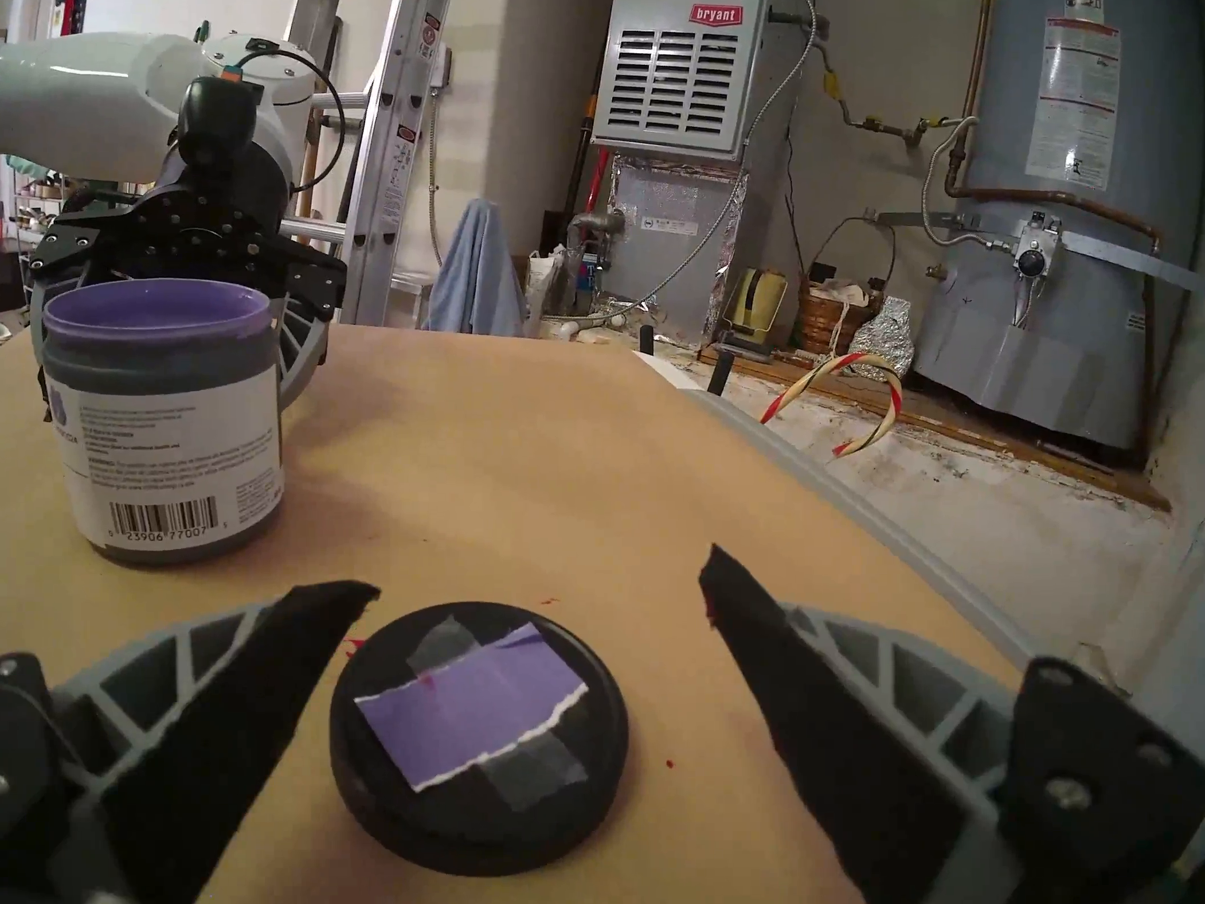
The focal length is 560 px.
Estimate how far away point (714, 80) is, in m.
1.13
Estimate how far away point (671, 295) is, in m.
1.46
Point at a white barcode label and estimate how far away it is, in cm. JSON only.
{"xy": [196, 515], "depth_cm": 16.6}
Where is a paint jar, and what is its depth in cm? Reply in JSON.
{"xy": [160, 369], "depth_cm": 14.4}
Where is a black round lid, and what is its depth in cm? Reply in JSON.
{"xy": [507, 816], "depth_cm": 10.7}
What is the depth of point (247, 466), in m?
0.17
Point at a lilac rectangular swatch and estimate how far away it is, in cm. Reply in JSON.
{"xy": [471, 709], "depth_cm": 13.0}
